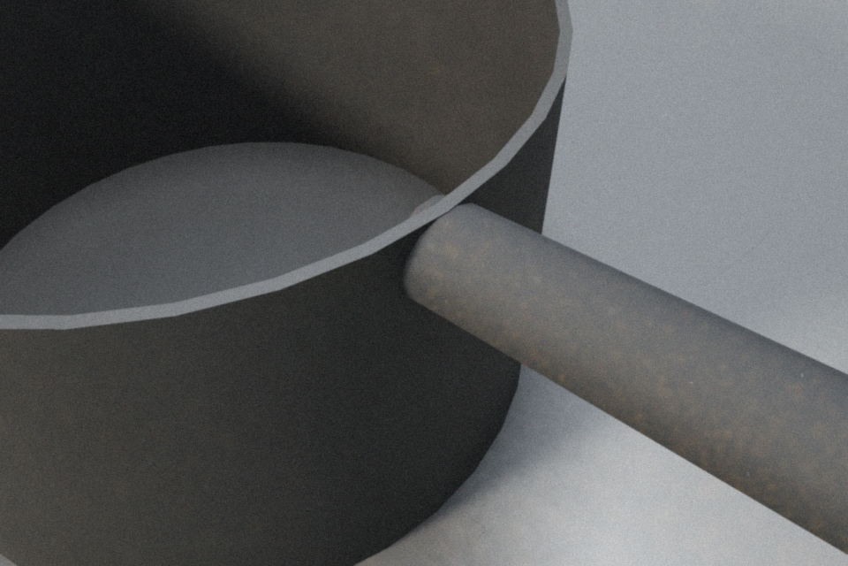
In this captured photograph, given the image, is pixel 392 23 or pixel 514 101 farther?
pixel 392 23

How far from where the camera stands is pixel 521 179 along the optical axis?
0.597 ft

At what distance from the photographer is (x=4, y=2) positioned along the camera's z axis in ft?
0.919

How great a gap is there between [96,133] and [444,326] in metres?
0.201

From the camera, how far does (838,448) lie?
0.111m

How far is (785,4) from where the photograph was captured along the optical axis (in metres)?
0.433

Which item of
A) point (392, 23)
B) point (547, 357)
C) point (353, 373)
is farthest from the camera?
point (392, 23)

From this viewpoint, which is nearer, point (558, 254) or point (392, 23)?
point (558, 254)

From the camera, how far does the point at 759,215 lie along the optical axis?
328mm

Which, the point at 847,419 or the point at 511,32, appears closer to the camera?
the point at 847,419

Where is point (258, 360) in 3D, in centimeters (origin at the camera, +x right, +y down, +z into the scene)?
(-3.0, 1.4, 15.9)

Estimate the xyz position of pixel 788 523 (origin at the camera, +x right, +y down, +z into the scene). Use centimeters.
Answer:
(10.1, 6.7, 24.2)

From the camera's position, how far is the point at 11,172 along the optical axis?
30.8 cm

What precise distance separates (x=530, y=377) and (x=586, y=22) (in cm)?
21.8

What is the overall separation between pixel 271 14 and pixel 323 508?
0.617 feet

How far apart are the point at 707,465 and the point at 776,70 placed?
12.51 inches

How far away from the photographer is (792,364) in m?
0.120

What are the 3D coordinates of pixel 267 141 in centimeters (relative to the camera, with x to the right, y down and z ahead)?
(-6.4, -5.7, 35.5)

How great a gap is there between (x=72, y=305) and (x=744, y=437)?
0.787 feet

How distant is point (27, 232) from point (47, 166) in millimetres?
25

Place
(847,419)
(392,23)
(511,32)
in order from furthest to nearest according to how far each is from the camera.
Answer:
(392,23) > (511,32) > (847,419)

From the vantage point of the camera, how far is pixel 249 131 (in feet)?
1.154

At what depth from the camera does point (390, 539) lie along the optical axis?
0.236 metres
